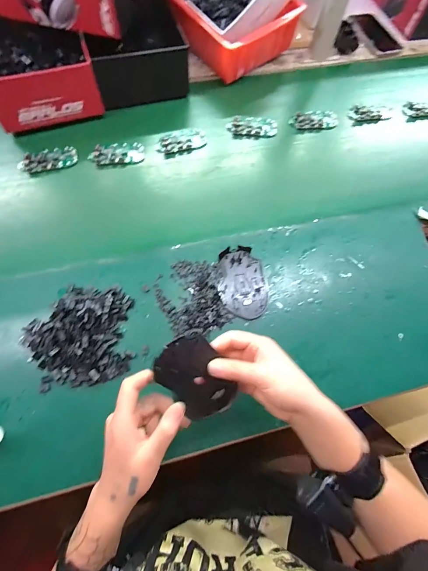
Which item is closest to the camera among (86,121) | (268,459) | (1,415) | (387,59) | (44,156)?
(1,415)

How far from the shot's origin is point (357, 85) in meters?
0.667

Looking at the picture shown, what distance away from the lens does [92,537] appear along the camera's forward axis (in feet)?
0.930

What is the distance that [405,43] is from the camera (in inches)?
28.48

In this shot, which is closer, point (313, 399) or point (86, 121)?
point (313, 399)

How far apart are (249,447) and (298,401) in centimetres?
20.8

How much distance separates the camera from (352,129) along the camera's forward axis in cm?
61.1

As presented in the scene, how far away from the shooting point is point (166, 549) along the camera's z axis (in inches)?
11.79

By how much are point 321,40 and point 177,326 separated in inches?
27.69

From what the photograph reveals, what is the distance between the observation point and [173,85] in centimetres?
57.6

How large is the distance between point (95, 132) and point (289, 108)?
1.426 feet

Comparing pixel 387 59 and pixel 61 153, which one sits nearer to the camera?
pixel 61 153

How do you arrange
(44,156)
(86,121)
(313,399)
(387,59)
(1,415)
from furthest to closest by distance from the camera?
(387,59)
(86,121)
(44,156)
(1,415)
(313,399)

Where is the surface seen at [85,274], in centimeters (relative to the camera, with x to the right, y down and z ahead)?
(-20.0, -1.7, 44.2)

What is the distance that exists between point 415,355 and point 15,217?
67.8cm

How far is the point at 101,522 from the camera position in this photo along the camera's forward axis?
284mm

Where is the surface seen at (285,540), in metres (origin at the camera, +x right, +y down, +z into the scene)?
(0.087, 0.309, 0.344)

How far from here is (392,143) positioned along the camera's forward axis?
60.6cm

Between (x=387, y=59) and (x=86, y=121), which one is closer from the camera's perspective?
(x=86, y=121)

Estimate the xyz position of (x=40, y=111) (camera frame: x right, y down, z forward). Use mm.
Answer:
(-315, -316, 517)

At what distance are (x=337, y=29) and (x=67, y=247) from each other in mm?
717

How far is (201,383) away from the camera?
0.321 m

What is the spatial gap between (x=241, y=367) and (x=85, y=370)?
0.219 m
